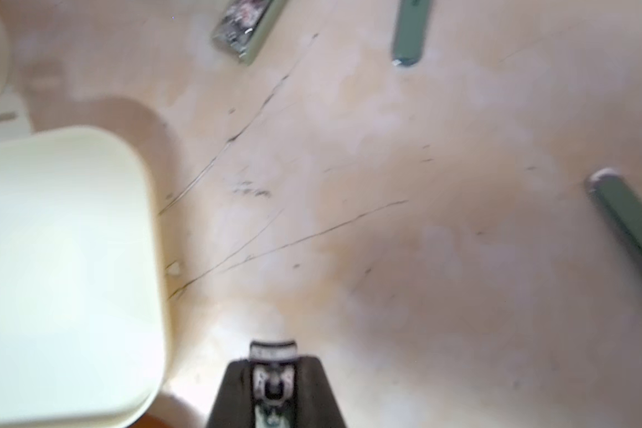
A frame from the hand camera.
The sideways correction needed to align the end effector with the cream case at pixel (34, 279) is 9.9 centimeters to the left.
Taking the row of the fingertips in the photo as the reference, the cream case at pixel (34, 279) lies above it.
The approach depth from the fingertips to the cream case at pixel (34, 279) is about 6.0 centimeters.
